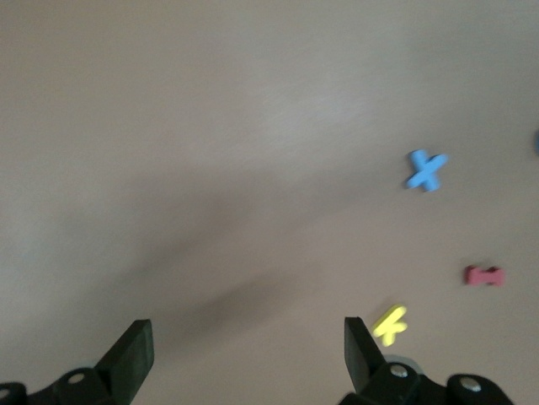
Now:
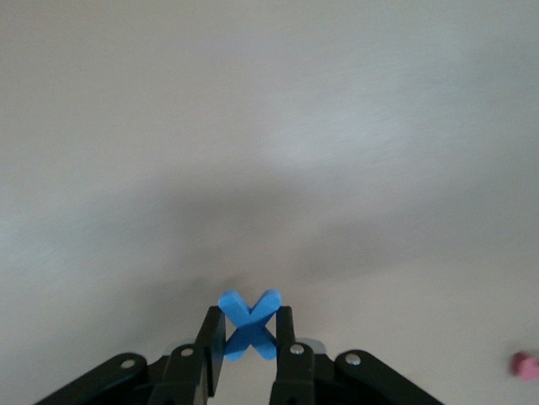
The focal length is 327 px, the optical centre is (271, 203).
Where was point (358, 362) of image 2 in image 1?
on the gripper
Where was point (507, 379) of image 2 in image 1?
[461, 287]
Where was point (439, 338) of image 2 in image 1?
[414, 261]
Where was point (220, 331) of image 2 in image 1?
on the gripper
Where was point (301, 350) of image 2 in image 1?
on the gripper
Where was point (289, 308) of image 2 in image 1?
on the gripper
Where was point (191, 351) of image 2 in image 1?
on the gripper
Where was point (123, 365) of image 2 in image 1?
on the gripper
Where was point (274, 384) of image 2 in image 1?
on the gripper
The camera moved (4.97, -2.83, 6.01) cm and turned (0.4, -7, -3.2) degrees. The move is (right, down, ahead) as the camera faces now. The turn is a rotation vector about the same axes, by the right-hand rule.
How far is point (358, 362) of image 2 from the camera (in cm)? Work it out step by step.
Match in image 1: it moves with the camera, so can't triangulate
Depth ≈ 10.6 cm
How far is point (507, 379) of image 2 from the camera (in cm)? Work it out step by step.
Match in image 1: (461, 287)
Lens distortion: small
Without the rotation = (461, 287) rotated by (-0.4, 7, 3.2) degrees = (514, 309)
Parallax in y = 309 - 379 = -70 px
Pixels from centre = 309 - 203 = 106 px
Depth = (focal length · move down - pixels from centre · move ahead) / parallax = (327 · (-2.83) - 106 · 6.01) / (-70) = (-925.41 - 637.06) / (-70) = -1562.47 / (-70) = 22.3 cm
